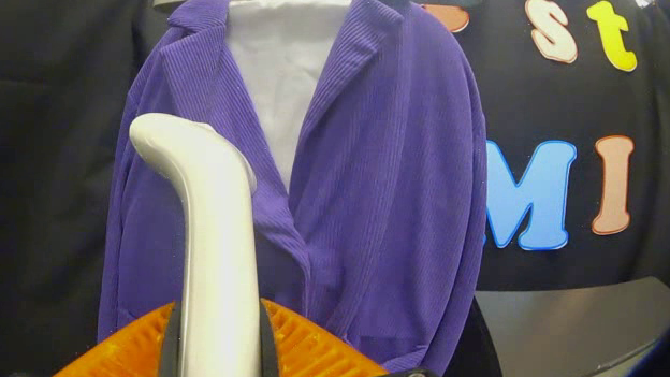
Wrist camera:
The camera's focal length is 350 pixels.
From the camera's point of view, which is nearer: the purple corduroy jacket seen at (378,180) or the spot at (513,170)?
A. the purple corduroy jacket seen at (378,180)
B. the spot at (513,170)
A
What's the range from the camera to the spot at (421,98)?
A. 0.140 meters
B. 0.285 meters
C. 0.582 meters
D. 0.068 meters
B
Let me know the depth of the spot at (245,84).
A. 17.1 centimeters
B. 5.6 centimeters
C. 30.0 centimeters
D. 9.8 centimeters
C
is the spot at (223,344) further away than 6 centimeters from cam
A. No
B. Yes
B
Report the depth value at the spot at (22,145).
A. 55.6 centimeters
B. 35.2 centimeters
A
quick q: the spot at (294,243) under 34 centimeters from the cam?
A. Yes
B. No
A
